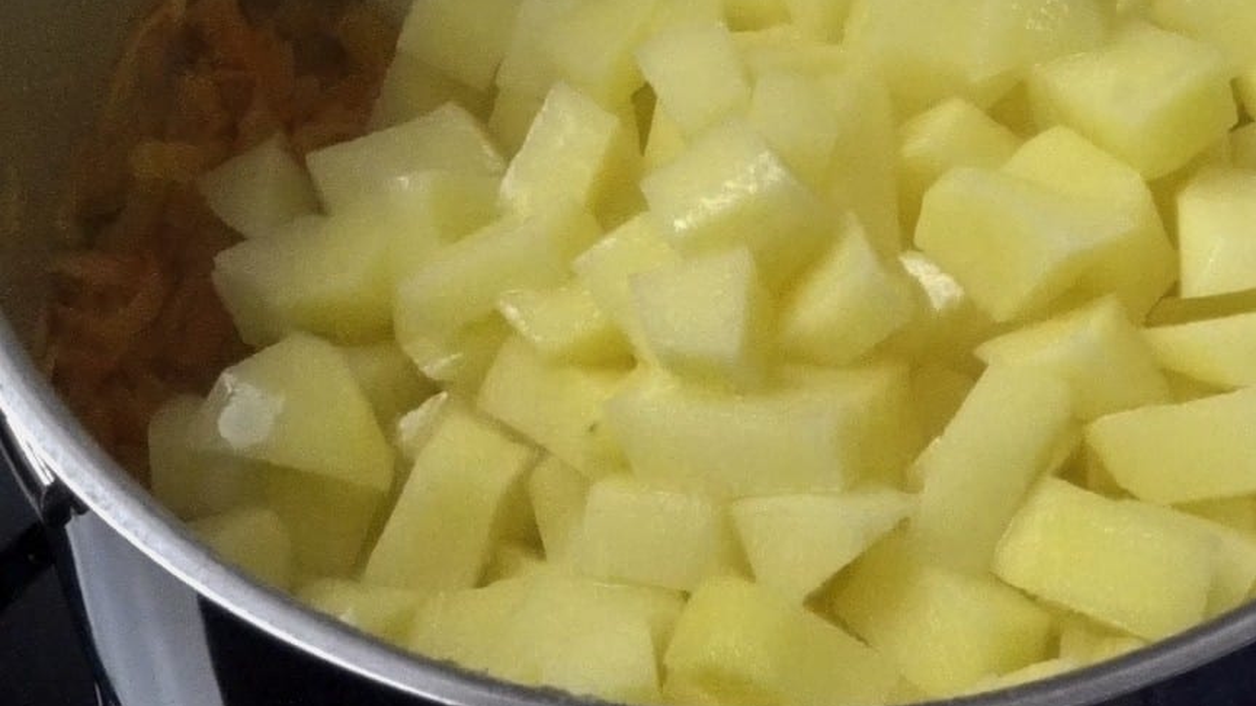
Question: Whats the length of the diced potato cube at (761,432)
Use cm. Tell me briefly.
Answer: At its longest, the diced potato cube at (761,432) measures roughly 3.5 cm.

Question: Give me the range from the camera to the diced potato cube at (761,432). Use cm. Tell me briefly.
Answer: The diced potato cube at (761,432) appears at a camera distance of 36.5 cm.

